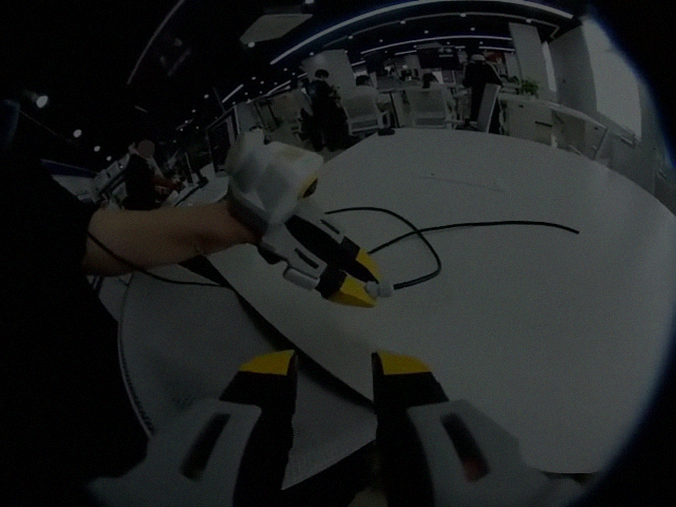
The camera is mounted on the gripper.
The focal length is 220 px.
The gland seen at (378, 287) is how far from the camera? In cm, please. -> Approx. 23.2 cm.
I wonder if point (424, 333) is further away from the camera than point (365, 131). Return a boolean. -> False
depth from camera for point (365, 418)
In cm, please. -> Approx. 20.8 cm.
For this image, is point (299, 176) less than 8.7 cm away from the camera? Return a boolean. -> False
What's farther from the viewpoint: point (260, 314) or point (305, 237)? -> Point (260, 314).
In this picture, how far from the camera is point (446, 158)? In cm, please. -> Approx. 67.7 cm.
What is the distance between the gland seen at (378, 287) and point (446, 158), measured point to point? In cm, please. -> Approx. 68.3 cm.
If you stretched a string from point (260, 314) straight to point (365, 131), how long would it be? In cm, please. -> Approx. 276.9 cm.
